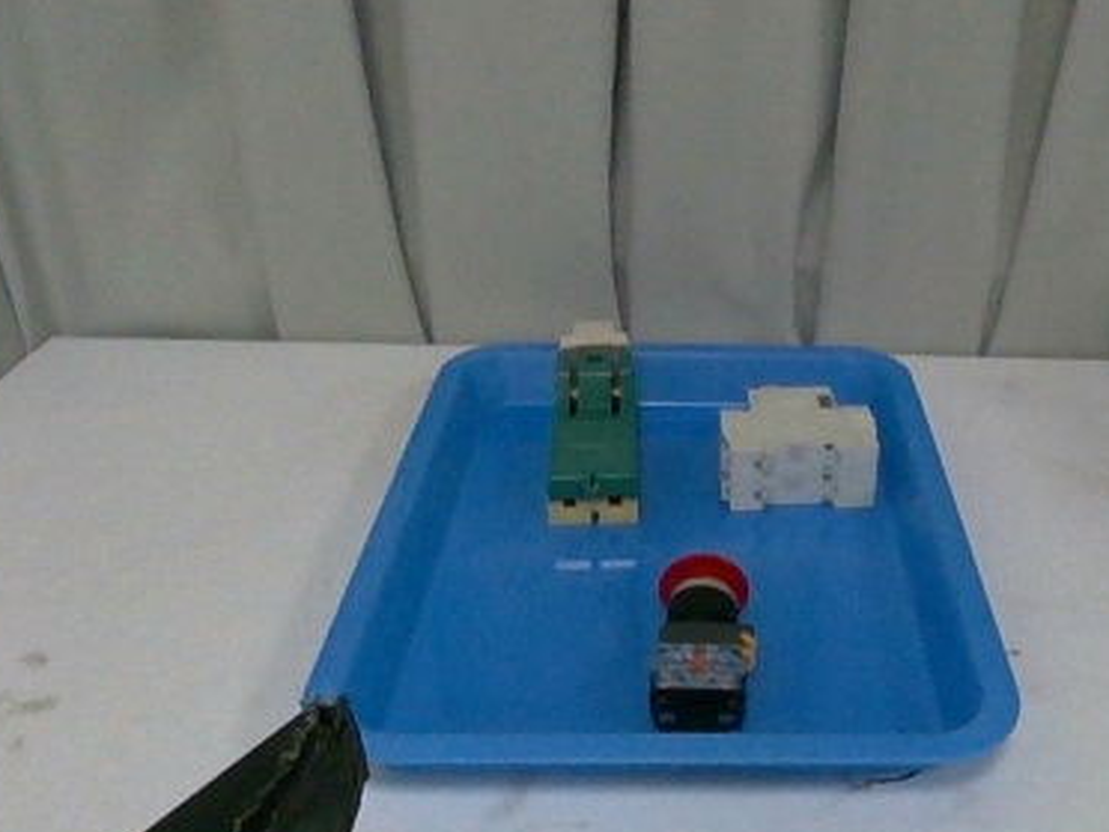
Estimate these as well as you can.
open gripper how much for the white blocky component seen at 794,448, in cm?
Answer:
About 7.7 centimeters across.
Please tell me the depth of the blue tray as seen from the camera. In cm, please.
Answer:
Close to 51.0 centimeters.
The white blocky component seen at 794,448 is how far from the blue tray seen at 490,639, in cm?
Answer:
Looks like 17.8 centimeters.
